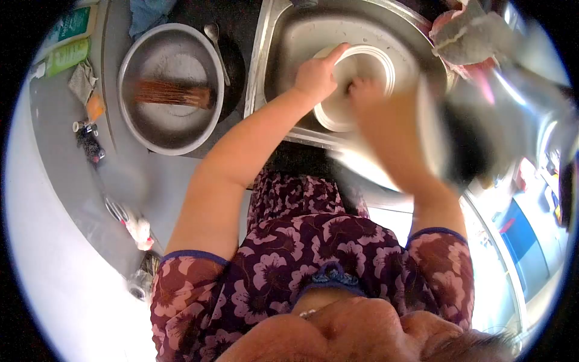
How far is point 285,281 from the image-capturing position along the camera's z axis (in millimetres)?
186

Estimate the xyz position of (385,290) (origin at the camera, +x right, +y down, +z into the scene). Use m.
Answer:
(0.098, 0.109, 0.153)

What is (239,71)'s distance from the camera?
37.3cm

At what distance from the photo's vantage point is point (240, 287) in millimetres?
159

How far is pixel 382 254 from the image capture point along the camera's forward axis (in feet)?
0.621

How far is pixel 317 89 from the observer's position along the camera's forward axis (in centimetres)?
29.1

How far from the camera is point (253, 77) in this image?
13.54 inches

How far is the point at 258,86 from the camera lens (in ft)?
1.178

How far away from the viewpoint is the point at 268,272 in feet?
0.608

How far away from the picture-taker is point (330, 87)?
0.989 feet

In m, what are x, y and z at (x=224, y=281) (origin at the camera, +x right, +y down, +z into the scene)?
(-0.065, 0.094, 0.157)
